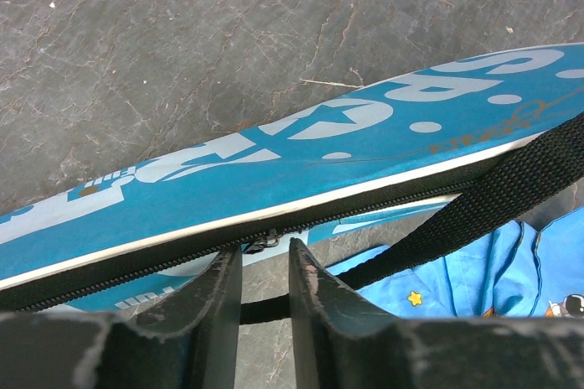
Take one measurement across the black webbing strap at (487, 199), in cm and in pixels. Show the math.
Real size ≈ 1.7 cm
Edges: (477, 182), (502, 224)
Apparent size = √((502 - 477)² + (224 - 182)²) = 49 px
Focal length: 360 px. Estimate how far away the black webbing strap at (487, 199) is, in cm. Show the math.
Depth = focal length · real size / apparent size = 360 · 1.7 / 49 = 12.5 cm
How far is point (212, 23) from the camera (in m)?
0.33
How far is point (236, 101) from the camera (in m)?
0.32
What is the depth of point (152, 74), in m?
0.31
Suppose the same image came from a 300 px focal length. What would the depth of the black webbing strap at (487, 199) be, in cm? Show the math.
Depth = focal length · real size / apparent size = 300 · 1.7 / 49 = 10.4 cm
